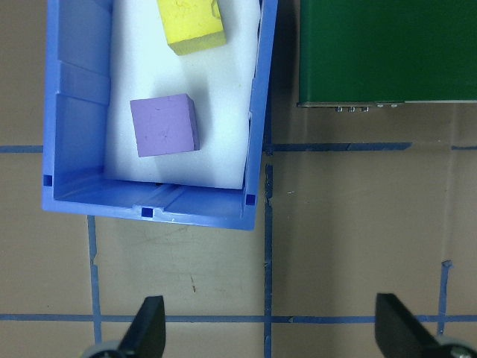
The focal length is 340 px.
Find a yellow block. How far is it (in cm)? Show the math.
Pixel: (191, 22)
Edge pixels: (164, 29), (220, 15)
Size in the image = √((220 - 164)² + (29 - 15)²) = 58 px
Physical size ≈ 5.8 cm
Distance = focal length · physical size / size in the image = 340 · 5.8 / 58 = 34.0 cm
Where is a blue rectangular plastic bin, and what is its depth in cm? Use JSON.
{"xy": [77, 188], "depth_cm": 36.4}
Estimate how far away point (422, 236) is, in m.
0.456
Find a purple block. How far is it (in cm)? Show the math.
Pixel: (162, 119)
Edge pixels: (161, 97), (168, 152)
Size in the image = √((168 - 161)² + (152 - 97)²) = 55 px
Physical size ≈ 5.7 cm
Distance = focal length · physical size / size in the image = 340 · 5.7 / 55 = 35.2 cm
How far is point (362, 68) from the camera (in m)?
0.365
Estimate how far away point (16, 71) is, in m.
0.446
